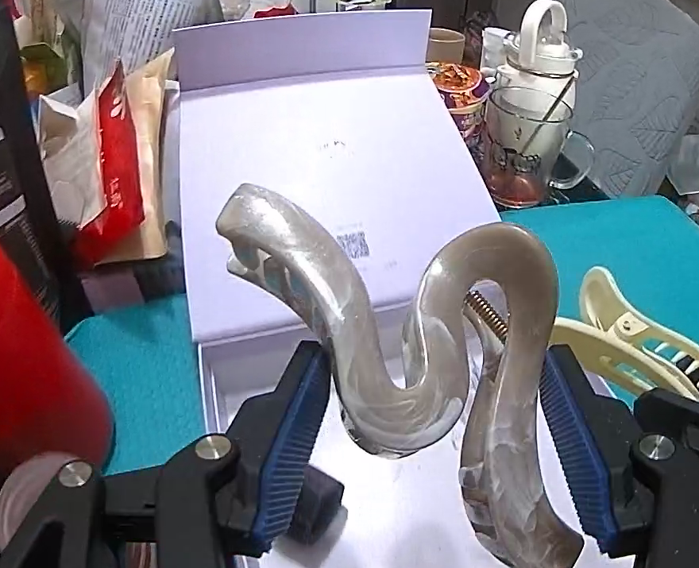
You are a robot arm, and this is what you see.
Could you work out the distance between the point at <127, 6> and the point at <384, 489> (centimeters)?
46.6 cm
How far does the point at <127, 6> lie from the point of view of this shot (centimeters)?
The camera is 38.5 cm from the point at <127, 6>.
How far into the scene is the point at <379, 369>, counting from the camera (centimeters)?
That's 10.2 cm.
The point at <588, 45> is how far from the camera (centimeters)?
The point at <588, 45> sits about 72.9 cm away.
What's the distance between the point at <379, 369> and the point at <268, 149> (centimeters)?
Straight line: 28.3 cm.
